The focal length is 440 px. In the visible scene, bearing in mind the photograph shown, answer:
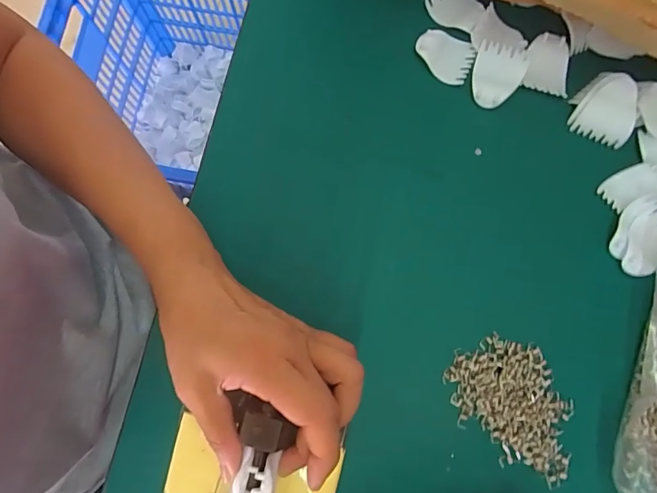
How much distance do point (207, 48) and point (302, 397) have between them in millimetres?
1031

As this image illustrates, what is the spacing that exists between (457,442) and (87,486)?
1.040 feet

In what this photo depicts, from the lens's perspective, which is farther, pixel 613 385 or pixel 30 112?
pixel 613 385

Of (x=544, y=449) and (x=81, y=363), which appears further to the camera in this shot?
(x=81, y=363)

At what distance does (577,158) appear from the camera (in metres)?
0.339

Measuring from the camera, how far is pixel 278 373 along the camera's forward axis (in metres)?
0.231

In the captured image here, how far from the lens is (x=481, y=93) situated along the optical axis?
34.0 centimetres

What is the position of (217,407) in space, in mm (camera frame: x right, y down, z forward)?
(-64, 93, 253)

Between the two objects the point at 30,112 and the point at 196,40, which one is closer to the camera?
the point at 30,112

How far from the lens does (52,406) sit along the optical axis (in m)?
0.302

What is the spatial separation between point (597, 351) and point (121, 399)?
39.5 cm

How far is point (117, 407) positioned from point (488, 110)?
0.400 meters

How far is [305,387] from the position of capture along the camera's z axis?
231 millimetres

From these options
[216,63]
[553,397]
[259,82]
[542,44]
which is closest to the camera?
[553,397]

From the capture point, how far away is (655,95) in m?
0.328

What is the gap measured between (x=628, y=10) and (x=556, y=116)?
3.35 inches

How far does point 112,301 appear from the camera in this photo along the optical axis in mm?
366

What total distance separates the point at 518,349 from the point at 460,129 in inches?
7.01

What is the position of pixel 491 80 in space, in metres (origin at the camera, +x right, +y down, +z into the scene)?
(0.126, -0.128, 0.335)

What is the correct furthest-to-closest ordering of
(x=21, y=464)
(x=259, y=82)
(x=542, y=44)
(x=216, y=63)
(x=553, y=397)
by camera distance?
(x=216, y=63), (x=259, y=82), (x=542, y=44), (x=553, y=397), (x=21, y=464)

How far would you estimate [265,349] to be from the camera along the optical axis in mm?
237

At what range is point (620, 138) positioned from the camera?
13.06 inches

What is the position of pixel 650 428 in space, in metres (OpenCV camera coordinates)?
(0.220, 0.124, 0.293)
